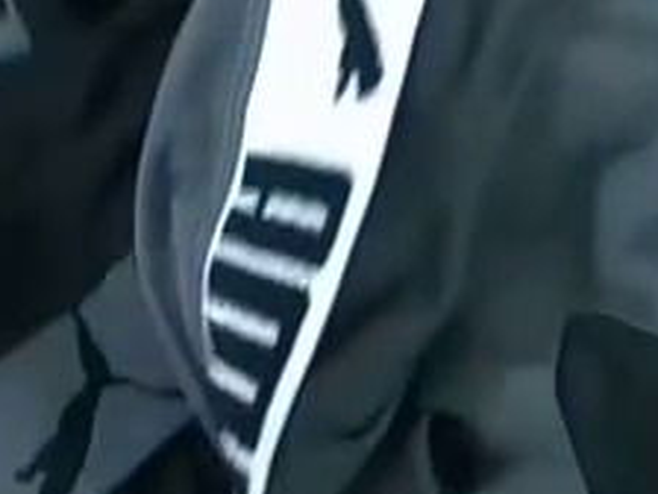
How far away from the viewer does pixel column 242, row 469 sit?
Options: 27 cm | 14 cm
14 cm
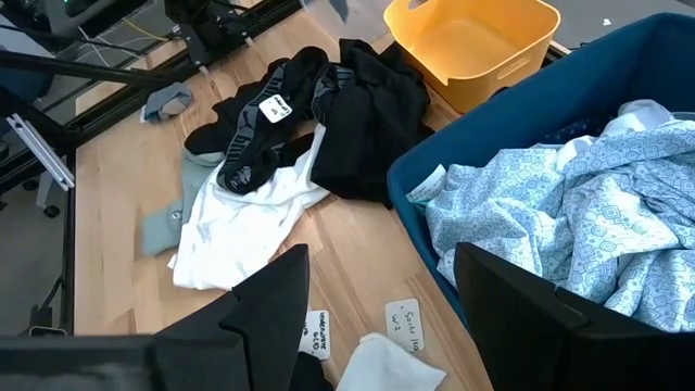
How far away from the viewer does pixel column 533, row 136 sit?
Options: 34 cm | 58 cm | 167 cm | 98 cm
34 cm
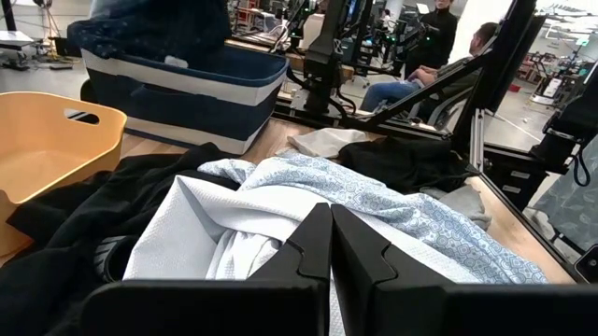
How far away from the viewer does pixel column 164, row 30 sit?
Options: 28 cm | 55 cm
55 cm
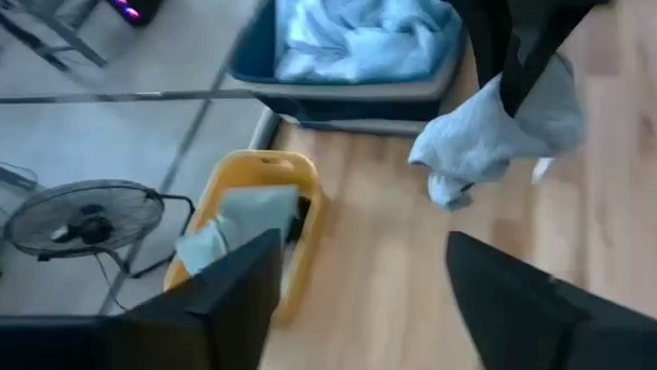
How far away from the viewer does pixel column 336, row 152 sit?
Options: 50 cm | 11 cm | 23 cm
50 cm
